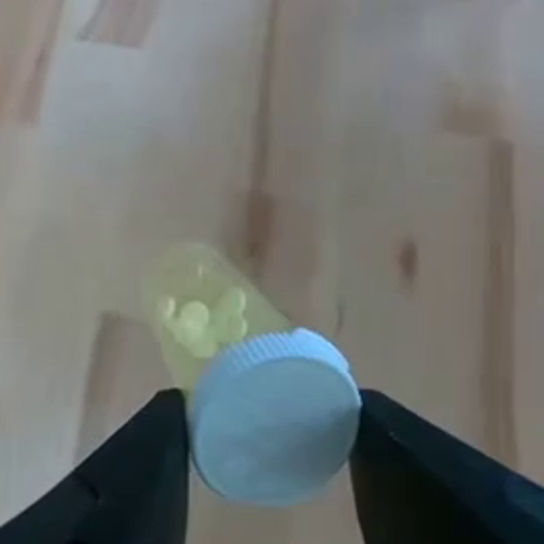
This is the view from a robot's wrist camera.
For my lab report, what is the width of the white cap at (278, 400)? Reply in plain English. Around 2.4 centimeters across.
